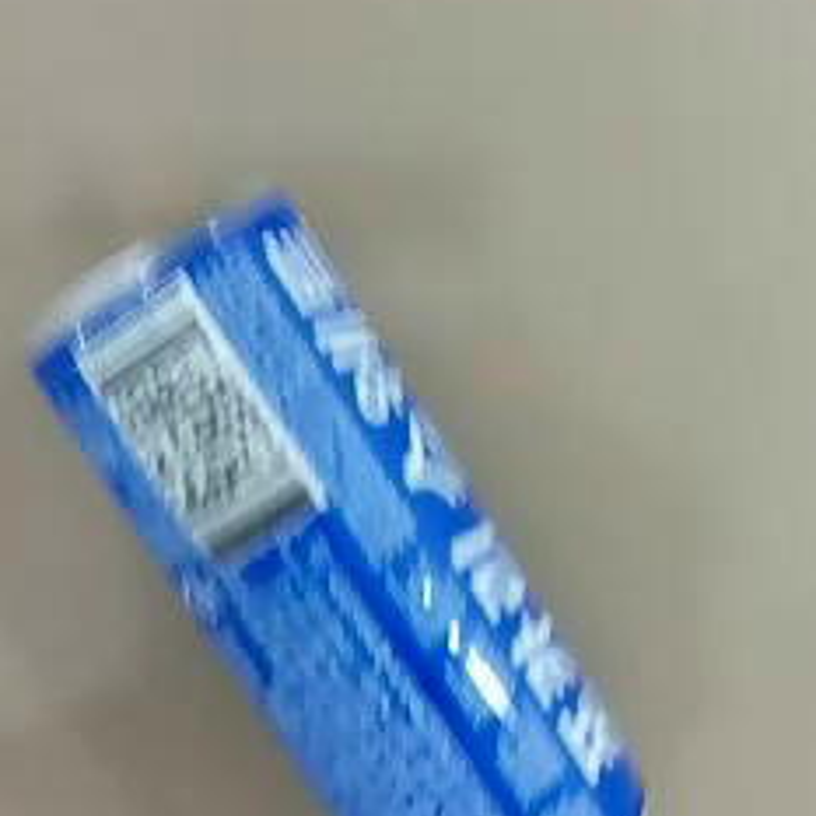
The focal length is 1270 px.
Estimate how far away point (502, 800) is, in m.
0.213
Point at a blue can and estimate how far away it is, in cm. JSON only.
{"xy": [215, 365], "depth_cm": 19.7}
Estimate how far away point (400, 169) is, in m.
0.252
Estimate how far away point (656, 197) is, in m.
0.268
